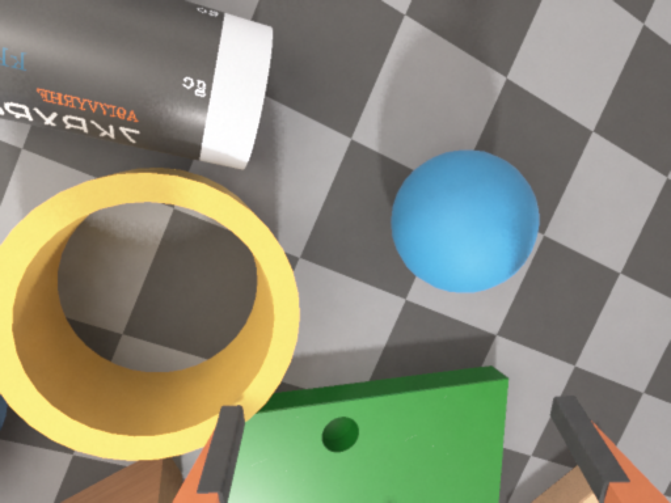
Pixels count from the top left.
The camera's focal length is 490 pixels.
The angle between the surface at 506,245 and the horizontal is 9 deg.
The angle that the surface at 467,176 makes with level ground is 50 deg.
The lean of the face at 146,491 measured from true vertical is 0 deg.
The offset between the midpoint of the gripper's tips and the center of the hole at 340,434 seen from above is 40 mm.
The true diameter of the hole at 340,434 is 17 mm.
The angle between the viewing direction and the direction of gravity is 19 deg.
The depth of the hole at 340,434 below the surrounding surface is 10 mm.
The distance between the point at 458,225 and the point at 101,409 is 136 mm.
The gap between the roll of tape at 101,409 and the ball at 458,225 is 45 mm.
